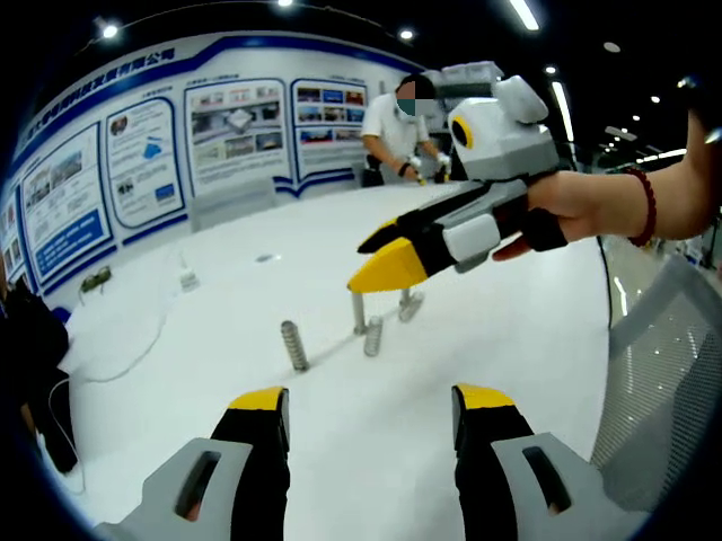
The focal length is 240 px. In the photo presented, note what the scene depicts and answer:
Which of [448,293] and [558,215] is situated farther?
[448,293]

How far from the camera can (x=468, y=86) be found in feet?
5.48

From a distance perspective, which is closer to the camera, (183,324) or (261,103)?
(183,324)

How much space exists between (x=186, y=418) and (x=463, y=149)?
1.151 feet

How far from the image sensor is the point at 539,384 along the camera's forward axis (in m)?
0.17

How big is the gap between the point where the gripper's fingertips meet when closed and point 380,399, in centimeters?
8.8

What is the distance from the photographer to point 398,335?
0.860 ft

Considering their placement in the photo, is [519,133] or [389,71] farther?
[389,71]

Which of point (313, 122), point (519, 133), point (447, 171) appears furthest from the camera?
point (313, 122)

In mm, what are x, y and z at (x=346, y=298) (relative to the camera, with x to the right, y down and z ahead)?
(-27, 31, 336)

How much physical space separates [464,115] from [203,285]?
0.49 metres

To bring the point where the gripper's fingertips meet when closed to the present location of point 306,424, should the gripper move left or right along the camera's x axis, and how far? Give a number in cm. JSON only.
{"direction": "left", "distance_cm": 5.3}

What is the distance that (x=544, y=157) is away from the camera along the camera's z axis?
11.4 cm

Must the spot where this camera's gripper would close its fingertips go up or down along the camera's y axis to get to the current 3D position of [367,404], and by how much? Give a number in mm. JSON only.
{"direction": "down", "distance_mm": 52}

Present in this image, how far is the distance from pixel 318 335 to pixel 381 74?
327.9cm

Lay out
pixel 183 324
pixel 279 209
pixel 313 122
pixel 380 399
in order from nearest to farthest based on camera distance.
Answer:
pixel 380 399, pixel 183 324, pixel 279 209, pixel 313 122

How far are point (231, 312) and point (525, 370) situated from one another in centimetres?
38.5

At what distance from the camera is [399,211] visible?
2.547ft

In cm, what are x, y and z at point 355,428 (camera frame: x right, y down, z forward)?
(-0.8, 12.3, 16.4)

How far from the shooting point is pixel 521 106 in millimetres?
100

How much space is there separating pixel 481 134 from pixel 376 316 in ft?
0.73

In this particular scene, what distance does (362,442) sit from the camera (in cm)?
15.3

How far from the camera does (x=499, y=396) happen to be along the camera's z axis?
3.32 inches

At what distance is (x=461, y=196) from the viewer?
0.18 m

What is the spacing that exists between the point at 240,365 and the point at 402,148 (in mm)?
1532

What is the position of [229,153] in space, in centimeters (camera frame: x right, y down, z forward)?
(-118.7, -106.3, 163.2)

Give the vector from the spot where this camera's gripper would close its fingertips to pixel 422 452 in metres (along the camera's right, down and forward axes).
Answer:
(0.038, 0.073, 0.024)
